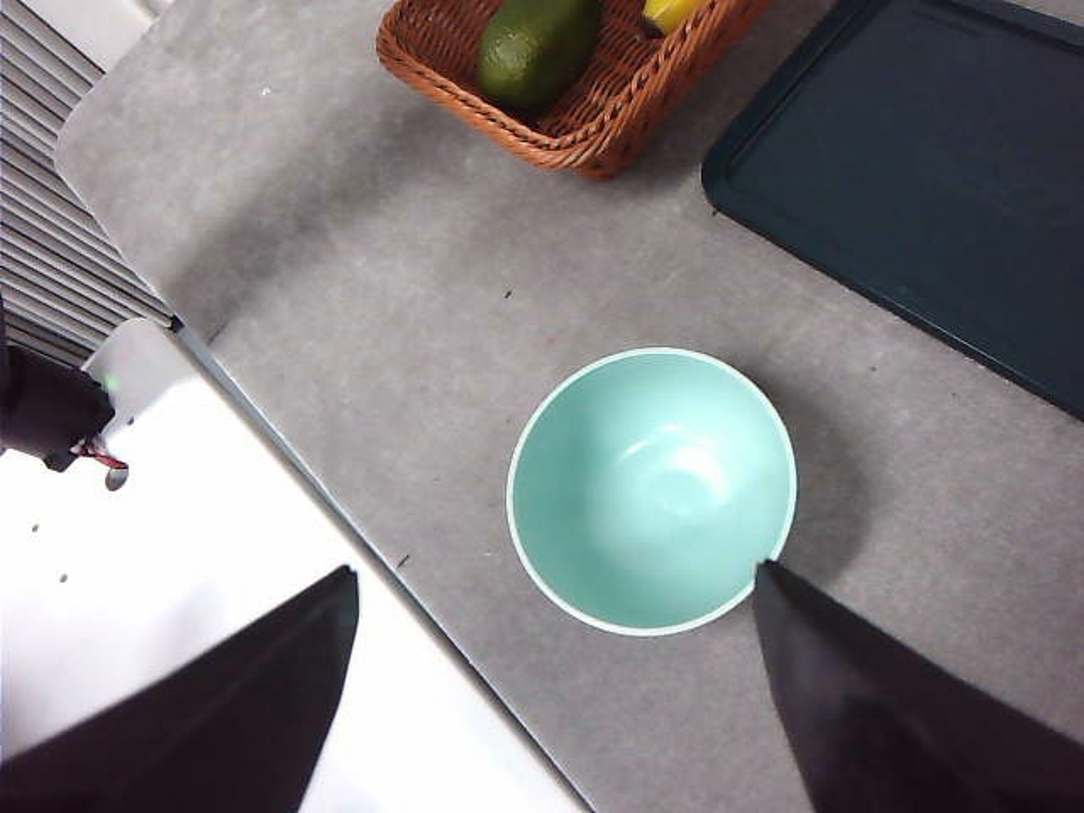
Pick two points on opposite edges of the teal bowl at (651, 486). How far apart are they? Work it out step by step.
Physical span ≈ 12.0 cm
Edge pixels: (560, 608), (740, 375)
Span in the image = √((740 - 560)² + (608 - 375)²) = 294 px
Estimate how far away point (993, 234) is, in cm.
34.8
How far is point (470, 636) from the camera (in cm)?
37.2
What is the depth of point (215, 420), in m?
0.480
